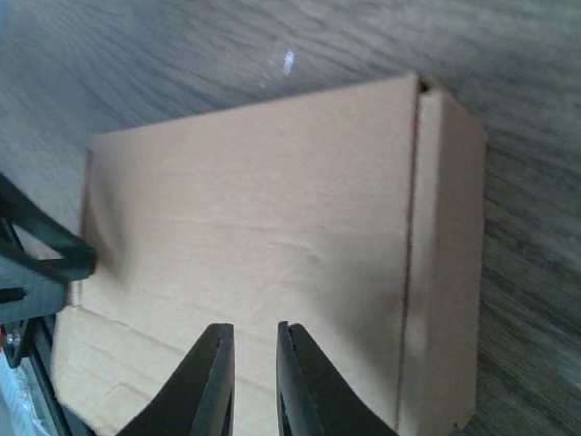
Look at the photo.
Where is the box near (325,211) relative to my fingertips, in my own frame in millimeters? Just the number. Positive means right and up and forward. (20, 21, 30)
